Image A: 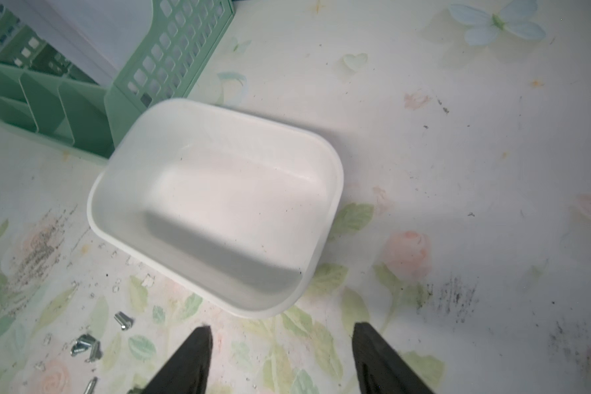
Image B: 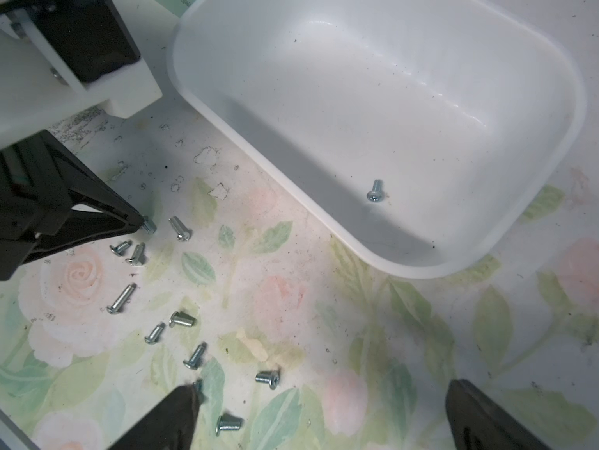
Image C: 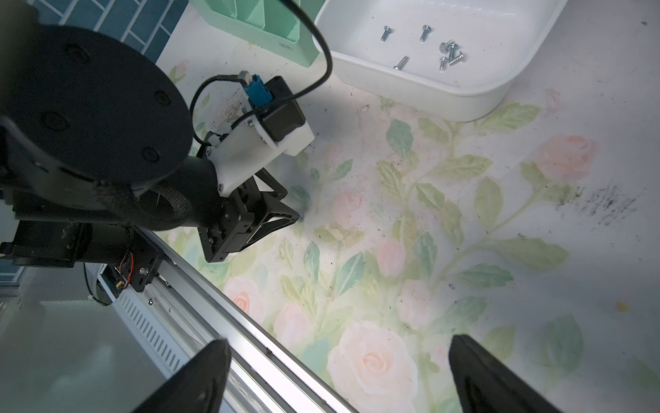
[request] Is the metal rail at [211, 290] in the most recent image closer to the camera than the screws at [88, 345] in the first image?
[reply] Nope
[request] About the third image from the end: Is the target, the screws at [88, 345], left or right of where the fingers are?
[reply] Left
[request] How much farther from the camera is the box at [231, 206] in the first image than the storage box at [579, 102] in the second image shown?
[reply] 13.5 centimeters
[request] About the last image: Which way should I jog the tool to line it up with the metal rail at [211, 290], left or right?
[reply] Left
